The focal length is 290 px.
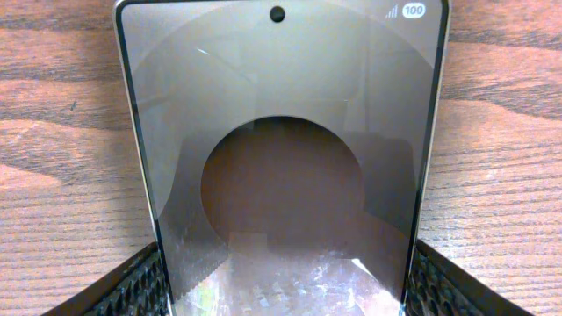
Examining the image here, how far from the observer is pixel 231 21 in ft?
0.206

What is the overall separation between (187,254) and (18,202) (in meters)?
0.060

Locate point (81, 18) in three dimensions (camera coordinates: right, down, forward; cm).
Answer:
(-5.3, -3.6, 7.3)

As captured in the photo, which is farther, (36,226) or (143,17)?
(36,226)

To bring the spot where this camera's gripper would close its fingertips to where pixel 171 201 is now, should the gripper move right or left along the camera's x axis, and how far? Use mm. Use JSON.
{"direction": "left", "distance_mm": 29}

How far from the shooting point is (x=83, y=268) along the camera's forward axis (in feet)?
0.325

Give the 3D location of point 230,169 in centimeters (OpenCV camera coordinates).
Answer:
(-1.4, 0.3, 7.4)

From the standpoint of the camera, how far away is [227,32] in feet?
0.208

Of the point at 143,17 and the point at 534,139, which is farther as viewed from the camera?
the point at 534,139

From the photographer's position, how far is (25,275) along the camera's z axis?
0.100 meters

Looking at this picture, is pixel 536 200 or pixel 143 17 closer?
pixel 143 17

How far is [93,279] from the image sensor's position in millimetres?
101

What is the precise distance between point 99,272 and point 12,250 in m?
0.029

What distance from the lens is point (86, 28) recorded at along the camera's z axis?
0.243 ft

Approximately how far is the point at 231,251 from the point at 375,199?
43 millimetres

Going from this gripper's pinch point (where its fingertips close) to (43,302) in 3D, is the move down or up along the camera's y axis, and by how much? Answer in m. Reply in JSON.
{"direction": "down", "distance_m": 0.019}

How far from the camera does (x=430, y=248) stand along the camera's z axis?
83 millimetres

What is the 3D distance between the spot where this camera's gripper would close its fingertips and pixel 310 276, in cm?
1.4

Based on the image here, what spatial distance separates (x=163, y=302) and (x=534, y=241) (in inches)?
4.58

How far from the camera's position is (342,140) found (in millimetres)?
72

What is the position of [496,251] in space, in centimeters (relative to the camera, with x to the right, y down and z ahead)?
(7.2, 3.1, 9.6)

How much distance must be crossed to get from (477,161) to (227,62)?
7.7cm

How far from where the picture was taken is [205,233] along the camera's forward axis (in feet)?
0.263

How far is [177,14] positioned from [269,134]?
3.4 centimetres

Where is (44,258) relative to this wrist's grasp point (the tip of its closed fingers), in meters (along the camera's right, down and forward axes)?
(-0.082, 0.001, 0.003)
